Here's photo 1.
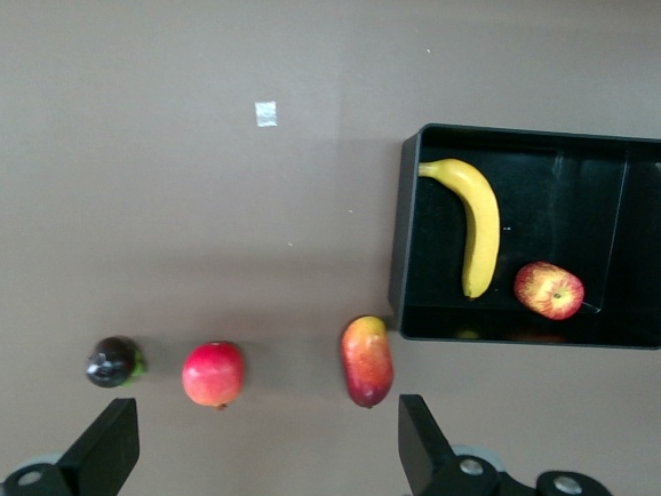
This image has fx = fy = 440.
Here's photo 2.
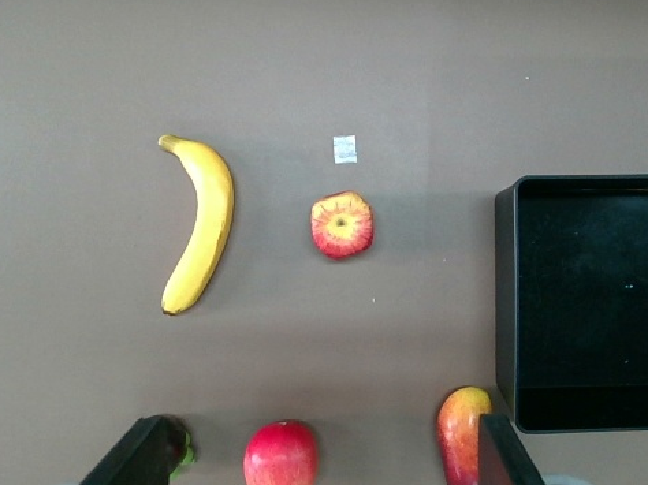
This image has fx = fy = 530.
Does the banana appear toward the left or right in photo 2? left
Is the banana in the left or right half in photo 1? right
